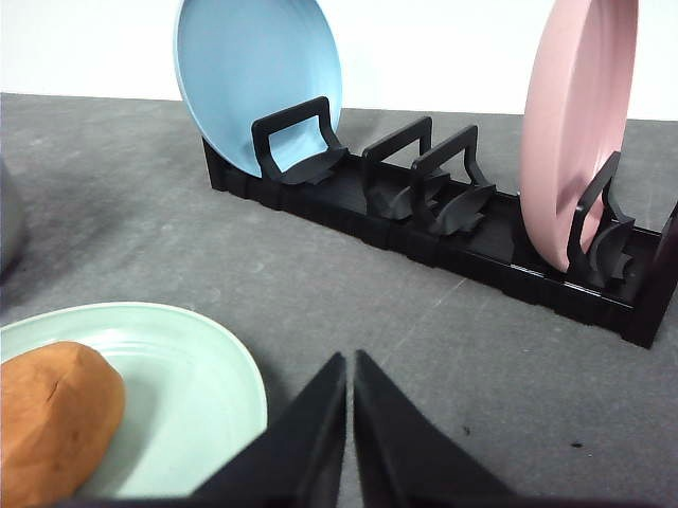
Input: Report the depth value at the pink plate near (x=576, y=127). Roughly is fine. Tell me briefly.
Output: Close to 36 centimeters.
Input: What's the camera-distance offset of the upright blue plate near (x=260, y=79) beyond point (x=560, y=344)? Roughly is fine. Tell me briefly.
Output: The upright blue plate near (x=260, y=79) is farther by 18 centimeters.
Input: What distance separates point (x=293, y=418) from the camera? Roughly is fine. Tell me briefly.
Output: The camera is 9 centimeters from point (x=293, y=418).
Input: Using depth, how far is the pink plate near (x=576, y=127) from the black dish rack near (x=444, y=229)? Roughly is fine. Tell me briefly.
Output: Straight line: 12 centimeters.
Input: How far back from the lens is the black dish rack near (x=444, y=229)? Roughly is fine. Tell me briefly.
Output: That's 37 centimeters.
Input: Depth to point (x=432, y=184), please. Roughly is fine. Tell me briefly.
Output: 43 centimeters, roughly.
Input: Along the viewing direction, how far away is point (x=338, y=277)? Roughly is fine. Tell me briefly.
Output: The depth is 36 centimeters.
